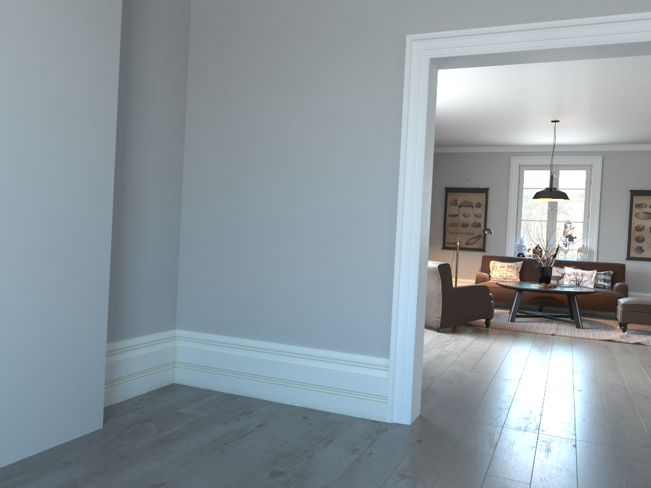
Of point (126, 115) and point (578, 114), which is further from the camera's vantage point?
point (578, 114)

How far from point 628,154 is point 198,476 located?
29.6 ft

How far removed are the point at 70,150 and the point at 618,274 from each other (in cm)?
833

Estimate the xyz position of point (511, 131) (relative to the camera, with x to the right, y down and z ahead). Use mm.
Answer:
(2821, -1647, 8553)

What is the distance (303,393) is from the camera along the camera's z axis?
134 inches

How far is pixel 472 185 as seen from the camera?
33.3 feet

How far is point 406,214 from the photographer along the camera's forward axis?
3.19m

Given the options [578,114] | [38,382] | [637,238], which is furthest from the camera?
[637,238]

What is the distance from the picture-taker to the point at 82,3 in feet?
8.68

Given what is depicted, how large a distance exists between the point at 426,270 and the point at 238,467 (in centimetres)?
154

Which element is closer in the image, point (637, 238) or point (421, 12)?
point (421, 12)

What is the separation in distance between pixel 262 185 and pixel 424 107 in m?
1.12

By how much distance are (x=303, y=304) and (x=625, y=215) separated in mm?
7640

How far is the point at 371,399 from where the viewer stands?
3.25 m

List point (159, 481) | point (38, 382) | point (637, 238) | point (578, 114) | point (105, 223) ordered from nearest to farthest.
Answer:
point (159, 481), point (38, 382), point (105, 223), point (578, 114), point (637, 238)

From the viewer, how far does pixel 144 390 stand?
3.53 meters

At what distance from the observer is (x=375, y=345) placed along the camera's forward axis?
3.28 metres

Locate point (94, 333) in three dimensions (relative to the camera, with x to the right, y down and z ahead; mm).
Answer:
(-1155, 465, 2817)

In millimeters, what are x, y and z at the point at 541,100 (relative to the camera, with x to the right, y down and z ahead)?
(2524, -1637, 6574)

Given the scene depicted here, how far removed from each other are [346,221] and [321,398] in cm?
107

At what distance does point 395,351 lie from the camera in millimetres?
3194

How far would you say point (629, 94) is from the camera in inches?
242

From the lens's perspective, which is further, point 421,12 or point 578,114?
point 578,114
